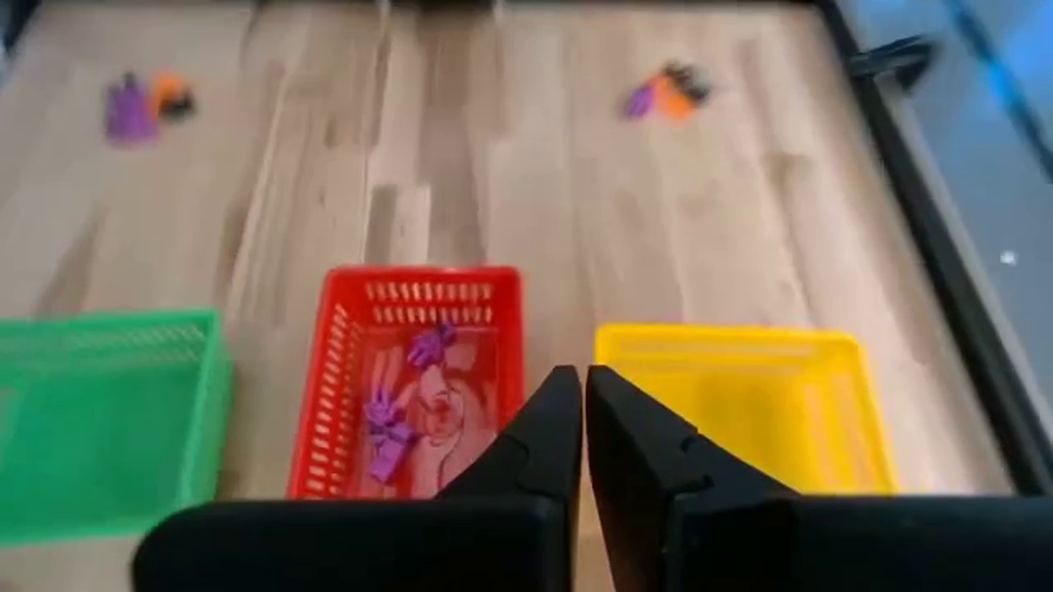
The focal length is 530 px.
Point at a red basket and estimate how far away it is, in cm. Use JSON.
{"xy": [336, 354], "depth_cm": 30.6}
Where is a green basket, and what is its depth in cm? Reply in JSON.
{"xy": [101, 337], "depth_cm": 30.1}
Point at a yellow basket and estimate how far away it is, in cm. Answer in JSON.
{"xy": [825, 354], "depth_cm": 31.2}
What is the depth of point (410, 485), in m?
0.306
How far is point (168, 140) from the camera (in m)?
0.419
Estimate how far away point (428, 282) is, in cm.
31.8
